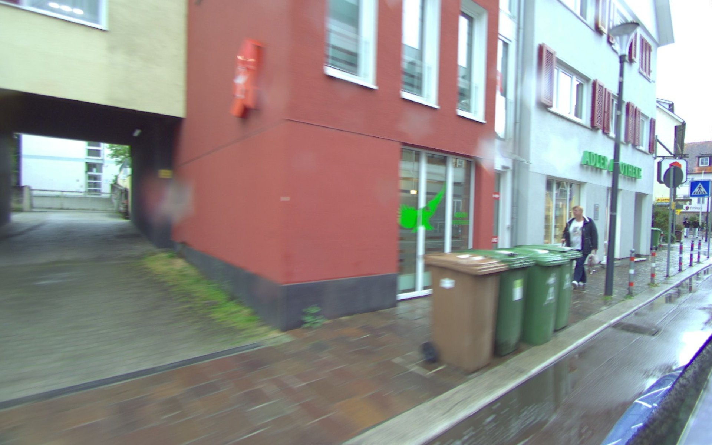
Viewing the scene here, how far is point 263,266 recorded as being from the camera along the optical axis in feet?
16.4

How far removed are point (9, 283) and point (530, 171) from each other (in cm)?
1009

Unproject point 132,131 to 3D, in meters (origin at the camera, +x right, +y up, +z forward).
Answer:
(-7.96, 3.06, 13.39)

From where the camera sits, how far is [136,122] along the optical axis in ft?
39.7

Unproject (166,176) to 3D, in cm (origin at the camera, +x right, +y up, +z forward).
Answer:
(-520, 113, 1036)

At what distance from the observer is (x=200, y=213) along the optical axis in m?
7.83

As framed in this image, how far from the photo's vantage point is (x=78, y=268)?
301 inches

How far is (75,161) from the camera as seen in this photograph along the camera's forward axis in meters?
36.0

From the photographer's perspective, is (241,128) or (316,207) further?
(241,128)

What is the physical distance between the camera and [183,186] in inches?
361

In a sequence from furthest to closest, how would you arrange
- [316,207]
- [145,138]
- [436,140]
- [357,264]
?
[145,138] > [436,140] > [357,264] > [316,207]

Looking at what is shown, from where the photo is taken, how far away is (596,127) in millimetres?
10238

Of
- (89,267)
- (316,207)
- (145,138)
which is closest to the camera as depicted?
(316,207)

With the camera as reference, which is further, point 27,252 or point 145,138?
point 145,138

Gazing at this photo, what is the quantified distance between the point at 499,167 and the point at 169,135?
345 inches

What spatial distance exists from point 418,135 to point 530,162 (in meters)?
3.65

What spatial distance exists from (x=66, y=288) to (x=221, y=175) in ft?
9.84

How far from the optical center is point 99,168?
38.9 meters

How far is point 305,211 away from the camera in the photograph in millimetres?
4626

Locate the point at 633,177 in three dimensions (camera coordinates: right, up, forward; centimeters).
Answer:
(946, 133, 1236)

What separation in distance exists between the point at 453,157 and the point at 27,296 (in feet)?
23.3

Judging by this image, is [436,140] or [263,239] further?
[436,140]

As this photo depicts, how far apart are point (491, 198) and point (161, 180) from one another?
28.4 ft
